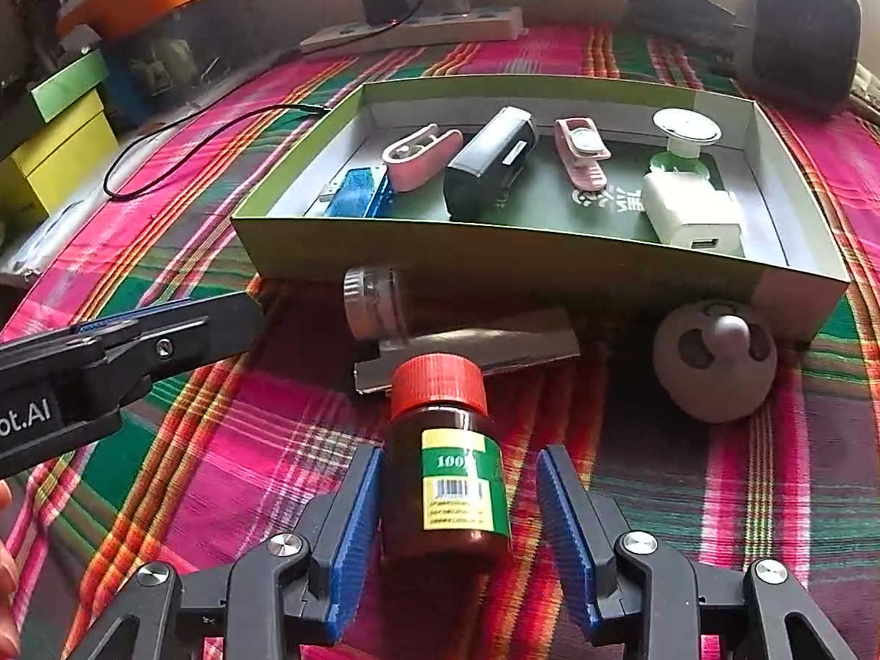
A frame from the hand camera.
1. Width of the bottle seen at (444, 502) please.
29 mm
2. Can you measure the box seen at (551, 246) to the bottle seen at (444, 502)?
86 mm
